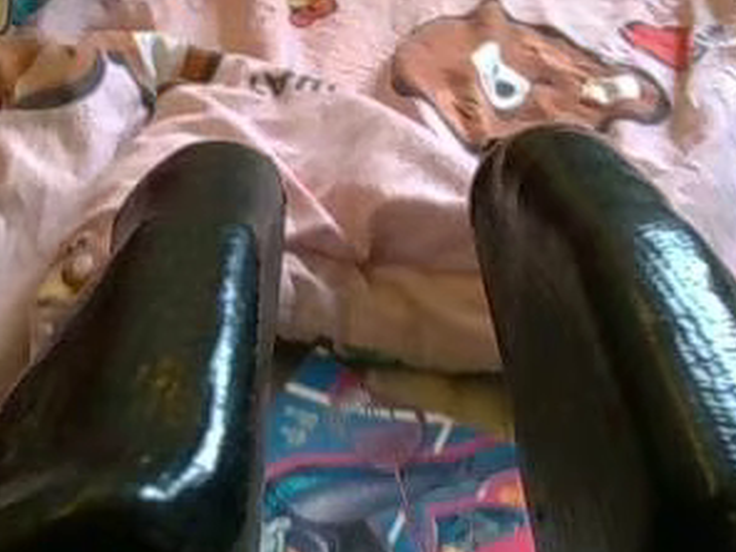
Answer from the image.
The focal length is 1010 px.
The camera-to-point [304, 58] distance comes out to 69.0 cm.
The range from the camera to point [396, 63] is 68.5 cm.
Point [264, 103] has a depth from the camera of 53.0 cm.
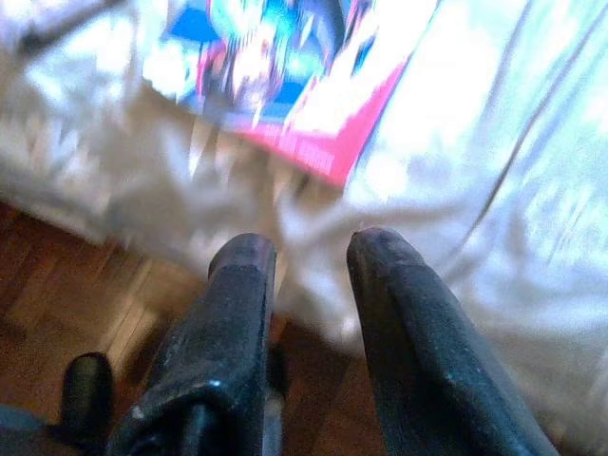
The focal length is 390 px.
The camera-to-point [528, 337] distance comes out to 26.4 cm.
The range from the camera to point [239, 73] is 23.4 cm.
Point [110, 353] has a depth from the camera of 67.3 cm.
